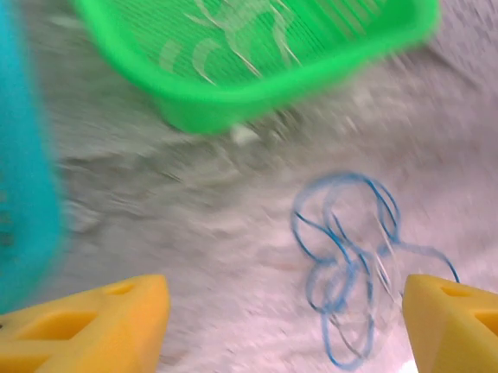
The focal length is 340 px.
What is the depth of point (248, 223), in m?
0.25
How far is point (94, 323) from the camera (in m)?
0.07
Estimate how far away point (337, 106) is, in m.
0.33
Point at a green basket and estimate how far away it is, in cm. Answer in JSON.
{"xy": [226, 38], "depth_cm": 32.0}
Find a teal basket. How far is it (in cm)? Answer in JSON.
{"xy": [29, 205], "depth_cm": 21.1}
